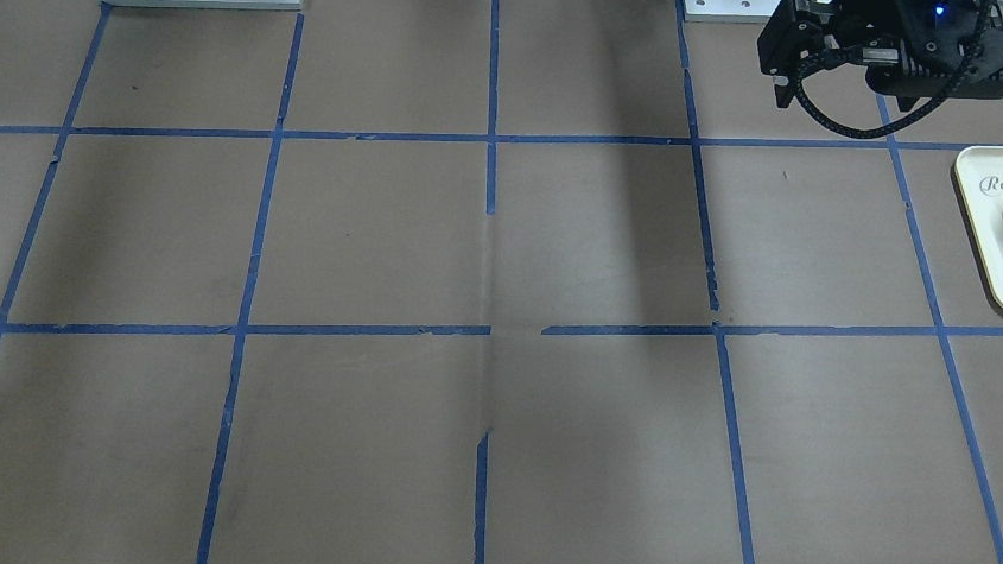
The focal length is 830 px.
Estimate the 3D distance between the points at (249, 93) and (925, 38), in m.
0.786
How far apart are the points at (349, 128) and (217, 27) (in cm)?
23.6
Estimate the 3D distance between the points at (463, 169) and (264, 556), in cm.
44.0
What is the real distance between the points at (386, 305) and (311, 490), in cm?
19.4
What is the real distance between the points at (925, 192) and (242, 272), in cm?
76.7
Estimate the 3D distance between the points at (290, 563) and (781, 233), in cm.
59.8
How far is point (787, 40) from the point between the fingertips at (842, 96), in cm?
10.4
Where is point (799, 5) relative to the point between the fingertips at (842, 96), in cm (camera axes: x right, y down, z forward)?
-6.0, -4.5, -9.4
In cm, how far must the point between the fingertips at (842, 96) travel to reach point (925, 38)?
17.6
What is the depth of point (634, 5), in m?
1.088
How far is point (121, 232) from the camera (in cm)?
89.3
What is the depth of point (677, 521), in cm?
76.7
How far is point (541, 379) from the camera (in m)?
0.828
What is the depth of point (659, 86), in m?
1.026
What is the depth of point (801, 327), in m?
0.869
